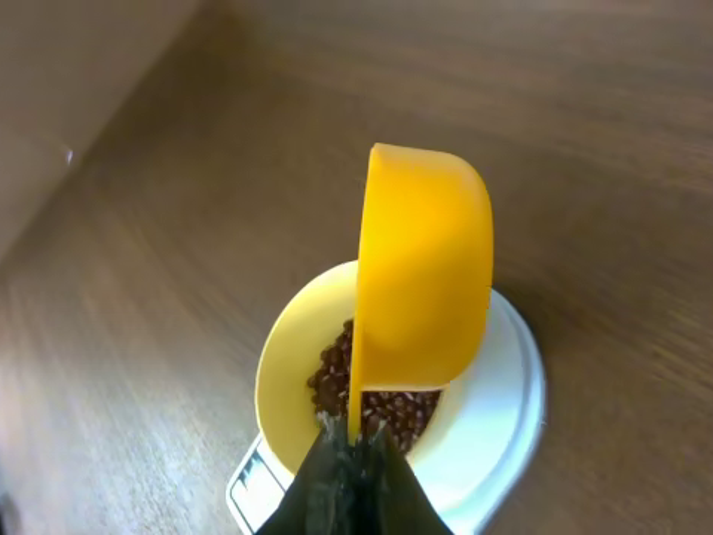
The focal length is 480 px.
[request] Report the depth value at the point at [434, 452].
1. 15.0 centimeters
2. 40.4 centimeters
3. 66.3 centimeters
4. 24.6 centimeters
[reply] 4
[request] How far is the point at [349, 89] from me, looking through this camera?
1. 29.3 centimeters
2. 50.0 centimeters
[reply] 2
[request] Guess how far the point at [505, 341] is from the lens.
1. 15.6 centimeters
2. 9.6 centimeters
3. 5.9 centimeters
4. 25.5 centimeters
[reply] 4
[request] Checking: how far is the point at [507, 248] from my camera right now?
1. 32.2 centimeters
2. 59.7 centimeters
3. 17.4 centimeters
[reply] 1
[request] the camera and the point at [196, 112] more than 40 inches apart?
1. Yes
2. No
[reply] 2
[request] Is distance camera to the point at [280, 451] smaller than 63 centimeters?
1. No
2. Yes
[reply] 2
